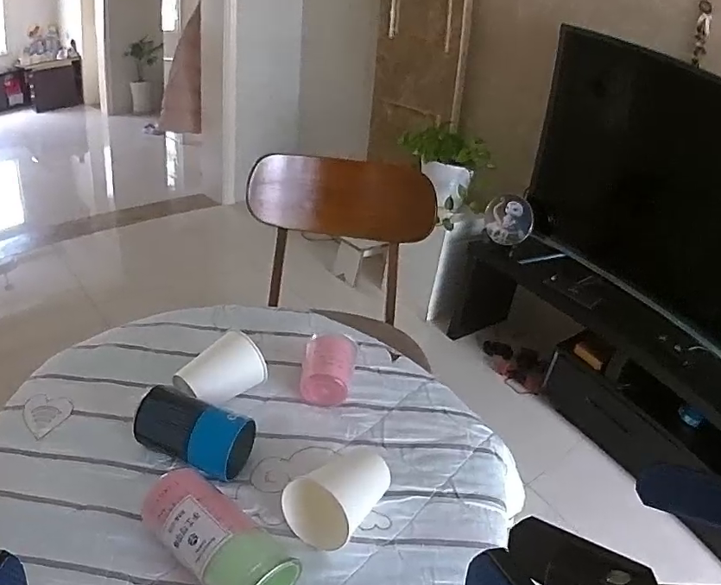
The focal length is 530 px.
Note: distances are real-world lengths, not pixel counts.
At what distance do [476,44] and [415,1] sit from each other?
33.4 cm

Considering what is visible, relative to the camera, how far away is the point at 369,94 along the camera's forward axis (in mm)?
2793

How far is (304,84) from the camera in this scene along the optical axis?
3105 millimetres

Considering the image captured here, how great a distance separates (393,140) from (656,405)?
1.631 m

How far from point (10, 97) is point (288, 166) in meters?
6.127

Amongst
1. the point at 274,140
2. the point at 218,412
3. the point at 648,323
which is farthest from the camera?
the point at 274,140

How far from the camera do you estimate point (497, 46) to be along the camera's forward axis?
2038 mm

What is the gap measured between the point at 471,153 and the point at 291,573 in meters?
1.836

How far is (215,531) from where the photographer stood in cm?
35.6

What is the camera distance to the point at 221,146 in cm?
302.7

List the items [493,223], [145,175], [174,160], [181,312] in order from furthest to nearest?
[174,160] > [145,175] > [493,223] > [181,312]

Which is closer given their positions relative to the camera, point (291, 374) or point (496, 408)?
point (291, 374)

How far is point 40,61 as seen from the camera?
540.0 centimetres

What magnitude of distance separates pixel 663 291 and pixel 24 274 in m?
2.735

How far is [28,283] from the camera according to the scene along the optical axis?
214.8 cm

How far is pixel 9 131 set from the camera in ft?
15.670

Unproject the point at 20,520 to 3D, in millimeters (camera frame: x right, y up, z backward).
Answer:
(-306, -201, -378)

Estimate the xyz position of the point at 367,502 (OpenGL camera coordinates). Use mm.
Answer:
(10, -179, -435)

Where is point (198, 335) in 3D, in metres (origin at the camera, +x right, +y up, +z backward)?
(-0.214, -0.054, -0.679)

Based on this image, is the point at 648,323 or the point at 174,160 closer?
the point at 648,323

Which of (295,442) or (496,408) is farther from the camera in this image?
(496,408)

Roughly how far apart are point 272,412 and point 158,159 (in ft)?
12.884

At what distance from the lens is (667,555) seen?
130.3 centimetres
